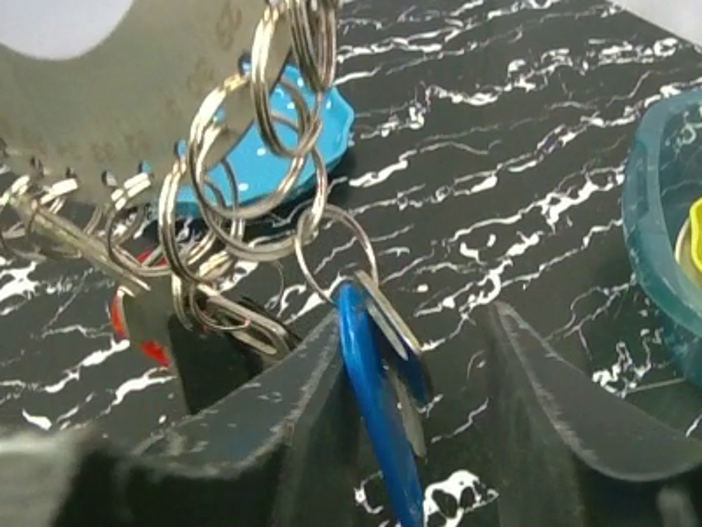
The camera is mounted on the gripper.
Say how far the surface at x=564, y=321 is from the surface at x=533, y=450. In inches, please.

About 13.8 in.

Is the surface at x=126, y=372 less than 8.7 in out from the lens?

No.

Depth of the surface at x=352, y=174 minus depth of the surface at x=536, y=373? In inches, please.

About 17.5 in.

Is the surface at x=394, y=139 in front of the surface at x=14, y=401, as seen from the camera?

No.

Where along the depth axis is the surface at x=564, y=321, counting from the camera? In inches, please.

About 16.8 in.

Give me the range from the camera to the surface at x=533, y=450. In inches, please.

About 3.6 in.

